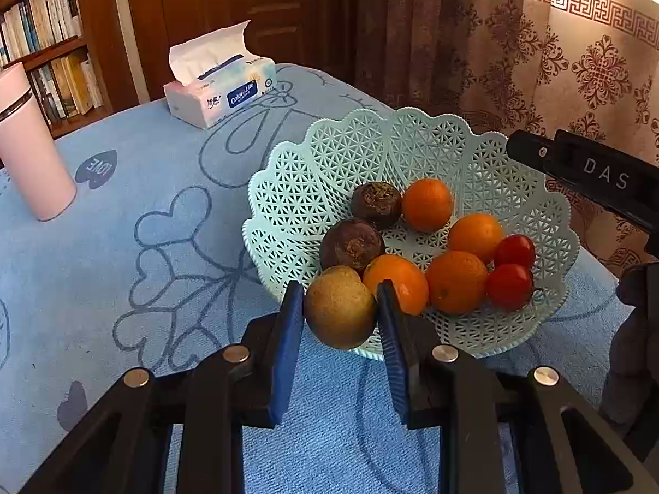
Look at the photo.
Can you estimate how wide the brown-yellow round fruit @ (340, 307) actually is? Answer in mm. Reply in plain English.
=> The real-world width of the brown-yellow round fruit @ (340, 307) is close to 25 mm.
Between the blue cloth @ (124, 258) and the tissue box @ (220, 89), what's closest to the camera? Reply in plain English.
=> Checking the blue cloth @ (124, 258) against the tissue box @ (220, 89), the one with less depth is the blue cloth.
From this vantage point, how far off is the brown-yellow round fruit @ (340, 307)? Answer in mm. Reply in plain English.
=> Looking through the camera, the brown-yellow round fruit @ (340, 307) is about 111 mm away.
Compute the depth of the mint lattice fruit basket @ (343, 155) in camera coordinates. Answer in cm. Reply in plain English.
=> The z-distance from the camera to the mint lattice fruit basket @ (343, 155) is 27.7 cm.
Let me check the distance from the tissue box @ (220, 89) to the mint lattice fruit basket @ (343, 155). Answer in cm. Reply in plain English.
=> The mint lattice fruit basket @ (343, 155) lies at a distance from the tissue box @ (220, 89) of about 19.3 cm.
